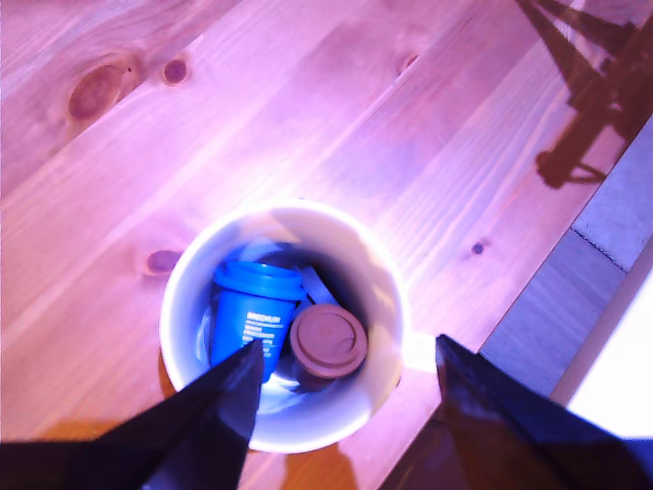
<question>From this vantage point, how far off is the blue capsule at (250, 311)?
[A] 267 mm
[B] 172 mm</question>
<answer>[B]</answer>
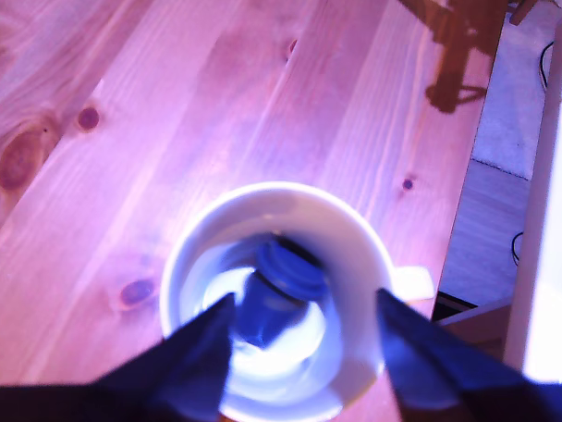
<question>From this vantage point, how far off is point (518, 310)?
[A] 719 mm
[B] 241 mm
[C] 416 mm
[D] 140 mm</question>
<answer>[B]</answer>
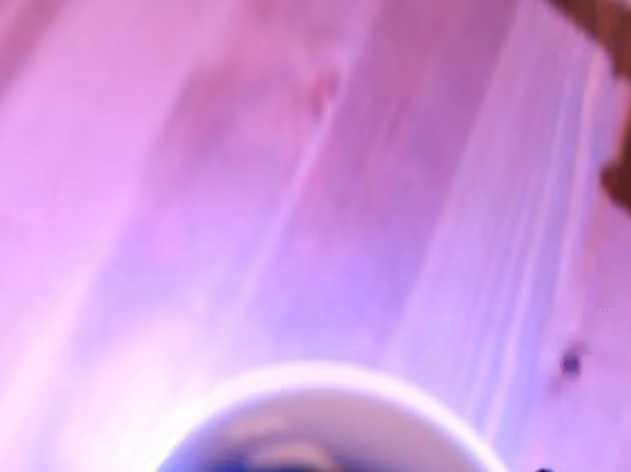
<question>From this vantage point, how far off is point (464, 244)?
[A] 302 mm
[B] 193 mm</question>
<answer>[A]</answer>
